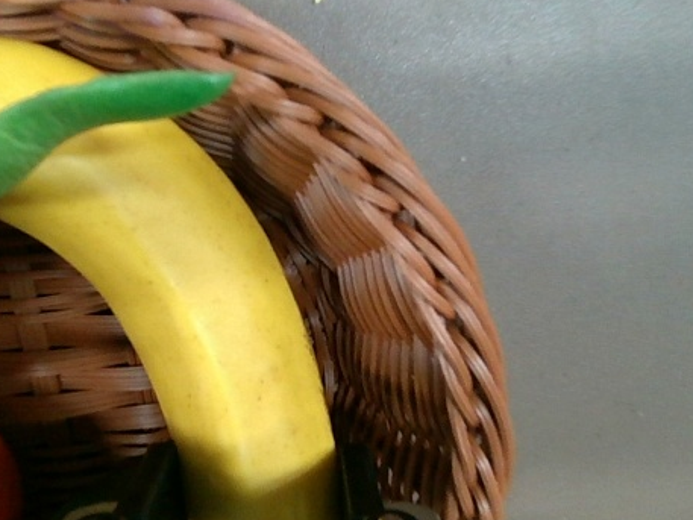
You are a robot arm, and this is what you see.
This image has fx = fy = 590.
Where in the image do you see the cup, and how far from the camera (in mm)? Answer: I'd need a view that shows the cup, and this one doesn't.
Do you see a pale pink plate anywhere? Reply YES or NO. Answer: NO
